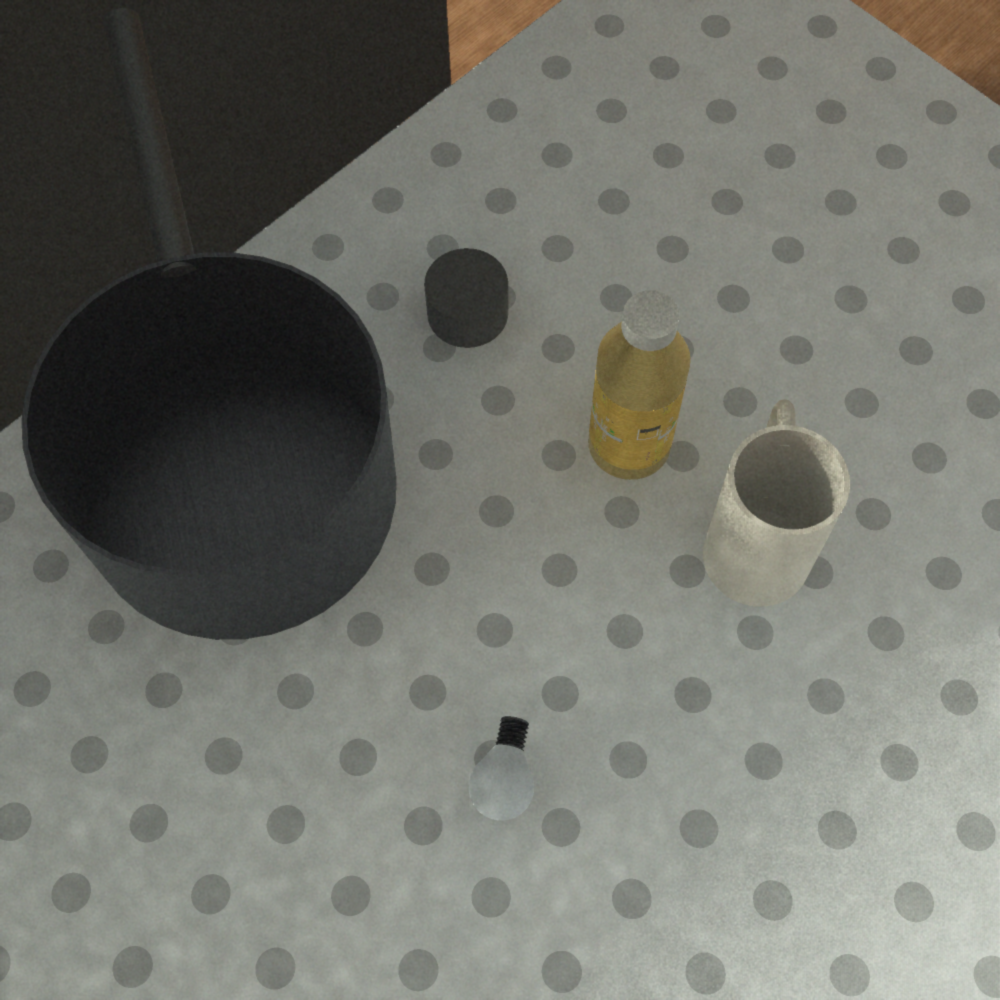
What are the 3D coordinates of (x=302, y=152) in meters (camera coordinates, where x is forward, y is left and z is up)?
(1.505, 0.210, 0.369)

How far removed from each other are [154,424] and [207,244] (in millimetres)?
641

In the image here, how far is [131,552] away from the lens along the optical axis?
33.93 inches

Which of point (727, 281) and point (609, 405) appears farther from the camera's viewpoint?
point (727, 281)

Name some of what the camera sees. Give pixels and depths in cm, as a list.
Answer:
- mug (781,496): 84.6 cm
- bottle (638,388): 78.2 cm

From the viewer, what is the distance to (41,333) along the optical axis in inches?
54.73

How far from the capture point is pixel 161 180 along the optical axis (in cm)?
82.9

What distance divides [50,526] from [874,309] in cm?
54.6

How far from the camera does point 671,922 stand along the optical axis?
774mm

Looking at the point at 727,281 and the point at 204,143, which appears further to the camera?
the point at 204,143

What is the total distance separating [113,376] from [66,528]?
15.0cm

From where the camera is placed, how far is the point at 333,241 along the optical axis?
37.71 inches

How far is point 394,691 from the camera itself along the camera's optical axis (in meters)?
0.829

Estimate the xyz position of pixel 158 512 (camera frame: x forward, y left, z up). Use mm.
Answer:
(873, 210, -8)

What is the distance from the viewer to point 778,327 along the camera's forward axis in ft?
3.044

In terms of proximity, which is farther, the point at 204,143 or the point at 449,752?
the point at 204,143

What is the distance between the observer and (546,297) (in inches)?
36.95

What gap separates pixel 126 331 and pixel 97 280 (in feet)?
1.933
